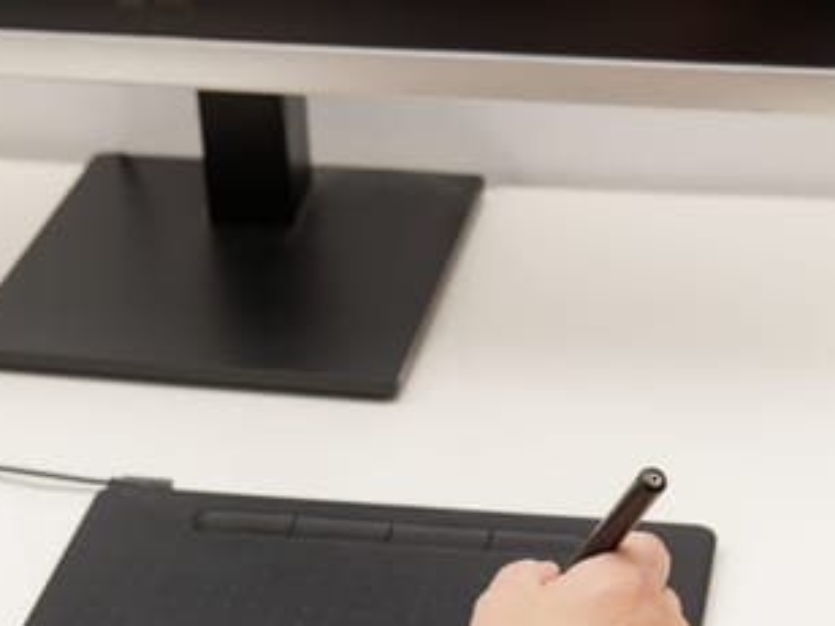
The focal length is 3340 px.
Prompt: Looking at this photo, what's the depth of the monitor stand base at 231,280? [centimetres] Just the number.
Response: 111.3

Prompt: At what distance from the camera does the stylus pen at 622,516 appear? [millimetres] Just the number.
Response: 887

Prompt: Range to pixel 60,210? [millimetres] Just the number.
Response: 1174

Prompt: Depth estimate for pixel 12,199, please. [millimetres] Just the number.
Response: 1208

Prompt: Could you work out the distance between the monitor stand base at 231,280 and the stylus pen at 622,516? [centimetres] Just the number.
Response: 26.3

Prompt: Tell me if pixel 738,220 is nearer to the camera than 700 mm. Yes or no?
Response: No.

